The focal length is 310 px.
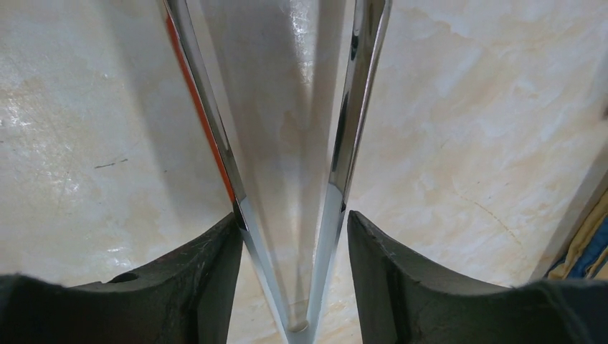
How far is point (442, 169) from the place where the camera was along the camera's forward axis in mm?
172

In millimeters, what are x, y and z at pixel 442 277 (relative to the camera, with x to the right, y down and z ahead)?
(33, 25, 73)

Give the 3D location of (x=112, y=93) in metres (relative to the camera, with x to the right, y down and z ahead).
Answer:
(-0.067, -0.028, 0.108)

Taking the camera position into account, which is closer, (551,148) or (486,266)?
(551,148)

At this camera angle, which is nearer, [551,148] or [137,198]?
[137,198]

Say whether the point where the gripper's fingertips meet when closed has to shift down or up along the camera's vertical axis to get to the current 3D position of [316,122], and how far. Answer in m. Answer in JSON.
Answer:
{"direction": "up", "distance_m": 0.043}

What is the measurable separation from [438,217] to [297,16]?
0.148 meters

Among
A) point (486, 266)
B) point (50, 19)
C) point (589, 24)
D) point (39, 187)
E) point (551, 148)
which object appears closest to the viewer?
point (50, 19)

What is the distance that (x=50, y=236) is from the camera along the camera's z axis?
13.4 cm

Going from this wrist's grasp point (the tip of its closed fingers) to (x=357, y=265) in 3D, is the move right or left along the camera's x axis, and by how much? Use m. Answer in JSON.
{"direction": "right", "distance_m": 0.025}

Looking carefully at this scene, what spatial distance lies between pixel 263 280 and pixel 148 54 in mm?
137

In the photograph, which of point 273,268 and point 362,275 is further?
point 273,268

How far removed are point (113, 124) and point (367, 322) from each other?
11.7 cm

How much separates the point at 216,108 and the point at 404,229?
5.31 inches

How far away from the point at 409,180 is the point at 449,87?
0.052m

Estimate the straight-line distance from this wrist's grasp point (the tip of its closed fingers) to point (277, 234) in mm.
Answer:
25

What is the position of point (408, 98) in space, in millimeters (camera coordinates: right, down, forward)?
(47, -34, 140)

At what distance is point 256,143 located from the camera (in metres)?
0.134

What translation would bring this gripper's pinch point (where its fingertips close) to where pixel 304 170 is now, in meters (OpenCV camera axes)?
(0.004, -0.022, -0.001)

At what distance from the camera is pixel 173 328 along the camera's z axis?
66 mm

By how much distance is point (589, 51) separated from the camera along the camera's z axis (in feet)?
0.493

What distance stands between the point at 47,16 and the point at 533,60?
0.194 meters

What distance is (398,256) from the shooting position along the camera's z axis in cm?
9.1

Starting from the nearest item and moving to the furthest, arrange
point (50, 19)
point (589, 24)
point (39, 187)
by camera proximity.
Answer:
point (50, 19), point (39, 187), point (589, 24)

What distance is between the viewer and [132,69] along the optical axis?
0.105 meters

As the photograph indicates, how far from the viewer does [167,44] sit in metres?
0.104

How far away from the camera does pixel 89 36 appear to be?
0.319 feet
